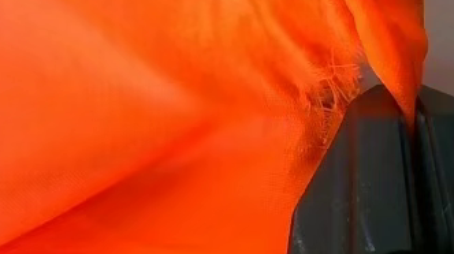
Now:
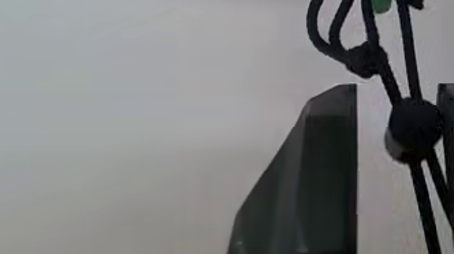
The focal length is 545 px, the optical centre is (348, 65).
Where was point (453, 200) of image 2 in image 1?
on the gripper
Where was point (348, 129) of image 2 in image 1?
on the gripper
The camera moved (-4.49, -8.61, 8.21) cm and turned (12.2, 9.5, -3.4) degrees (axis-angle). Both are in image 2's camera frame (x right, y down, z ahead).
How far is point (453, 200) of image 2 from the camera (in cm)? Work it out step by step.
Same point in image 1: it moves with the camera, so can't triangulate
Depth: about 8.7 cm
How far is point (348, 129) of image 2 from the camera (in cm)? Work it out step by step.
Same point in image 1: it moves with the camera, so can't triangulate
Depth: about 7.9 cm
